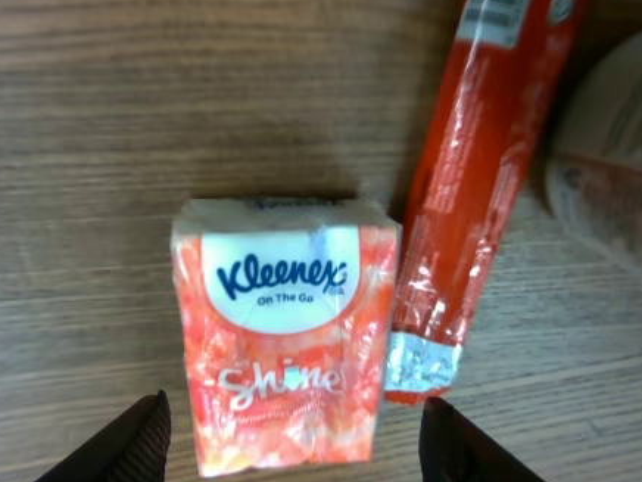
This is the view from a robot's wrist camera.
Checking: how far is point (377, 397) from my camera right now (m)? 0.126 m
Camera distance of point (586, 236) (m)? 0.137 m
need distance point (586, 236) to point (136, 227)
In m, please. 0.123 m
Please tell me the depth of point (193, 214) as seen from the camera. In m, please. 0.111 m
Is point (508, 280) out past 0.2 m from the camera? no
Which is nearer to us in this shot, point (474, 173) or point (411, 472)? point (474, 173)
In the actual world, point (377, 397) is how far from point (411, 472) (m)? 0.087 m
